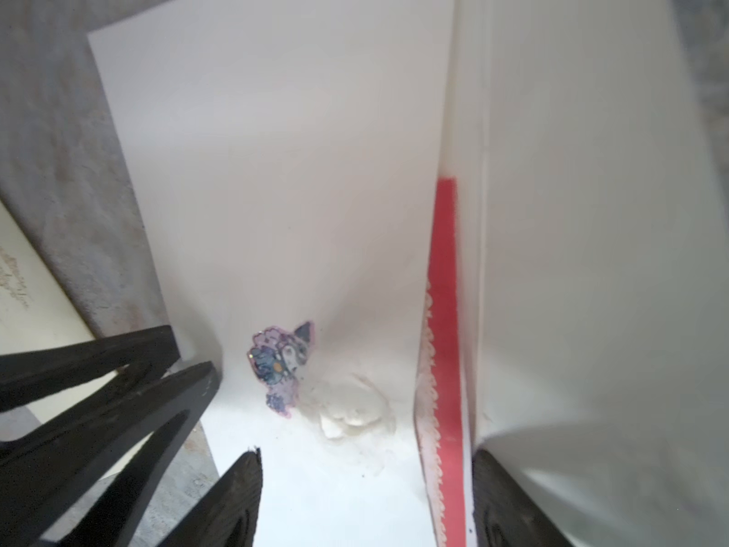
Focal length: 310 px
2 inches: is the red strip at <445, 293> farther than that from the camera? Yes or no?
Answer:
Yes.
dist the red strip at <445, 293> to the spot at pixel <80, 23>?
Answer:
About 5.3 inches.
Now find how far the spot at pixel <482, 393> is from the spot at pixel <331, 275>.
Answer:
About 2.1 inches.
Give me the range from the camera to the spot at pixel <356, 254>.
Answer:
About 3.5 inches.
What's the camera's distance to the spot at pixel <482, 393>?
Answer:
About 3.4 inches.
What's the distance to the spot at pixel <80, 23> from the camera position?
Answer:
About 3.9 inches.
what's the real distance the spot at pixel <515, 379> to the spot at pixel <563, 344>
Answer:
About 0.6 inches.
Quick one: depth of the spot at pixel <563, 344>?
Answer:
About 3.0 inches.
